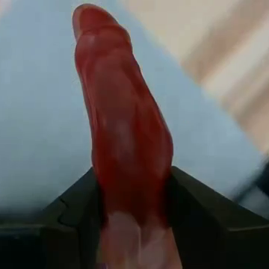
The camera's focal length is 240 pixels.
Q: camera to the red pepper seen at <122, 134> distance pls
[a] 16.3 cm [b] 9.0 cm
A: b
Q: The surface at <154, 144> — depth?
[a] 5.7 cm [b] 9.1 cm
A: b
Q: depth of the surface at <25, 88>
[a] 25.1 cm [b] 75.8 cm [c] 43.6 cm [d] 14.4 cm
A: a
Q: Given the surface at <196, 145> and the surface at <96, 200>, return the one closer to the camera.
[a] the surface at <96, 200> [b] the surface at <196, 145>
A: a
